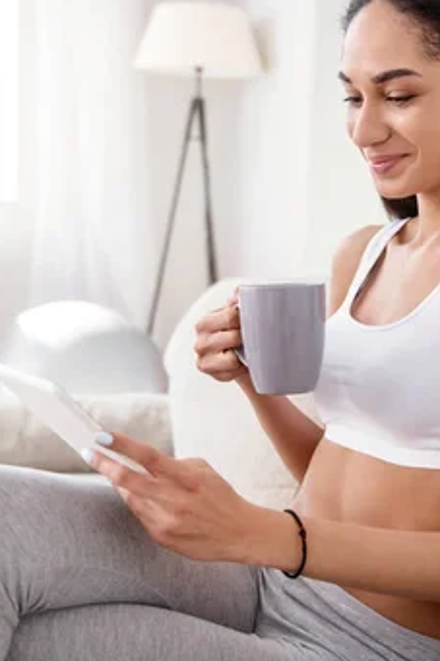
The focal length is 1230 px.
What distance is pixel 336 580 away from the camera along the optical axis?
115 centimetres

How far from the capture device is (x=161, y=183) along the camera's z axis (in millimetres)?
4494

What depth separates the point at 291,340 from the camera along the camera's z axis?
1.12 meters

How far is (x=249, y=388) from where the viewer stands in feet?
4.74

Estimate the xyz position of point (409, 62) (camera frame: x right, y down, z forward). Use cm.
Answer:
(20, -28, 130)

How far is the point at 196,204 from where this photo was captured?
4.54 m

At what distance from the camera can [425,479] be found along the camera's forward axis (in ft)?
4.13

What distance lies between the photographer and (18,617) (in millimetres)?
1102

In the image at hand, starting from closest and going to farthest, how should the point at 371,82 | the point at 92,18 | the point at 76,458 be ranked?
the point at 371,82 → the point at 76,458 → the point at 92,18

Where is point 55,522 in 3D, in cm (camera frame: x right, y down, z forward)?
(-15, 18, 116)

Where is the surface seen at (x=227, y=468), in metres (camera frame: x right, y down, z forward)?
(0.01, 0.21, 1.85)

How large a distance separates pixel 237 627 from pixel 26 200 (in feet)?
10.5

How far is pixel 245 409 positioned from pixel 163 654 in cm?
80

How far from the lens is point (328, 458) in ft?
4.54

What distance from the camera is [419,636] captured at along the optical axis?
1246 mm

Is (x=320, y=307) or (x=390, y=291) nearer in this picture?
(x=320, y=307)

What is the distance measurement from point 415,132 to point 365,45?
0.12 metres

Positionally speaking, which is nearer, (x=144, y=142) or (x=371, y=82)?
(x=371, y=82)

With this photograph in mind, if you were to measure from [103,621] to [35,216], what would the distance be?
3267 mm

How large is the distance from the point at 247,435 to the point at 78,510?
2.29 feet

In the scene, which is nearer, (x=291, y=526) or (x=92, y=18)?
(x=291, y=526)

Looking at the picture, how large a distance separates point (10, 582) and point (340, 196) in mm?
2686

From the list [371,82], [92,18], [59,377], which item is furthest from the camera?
[92,18]
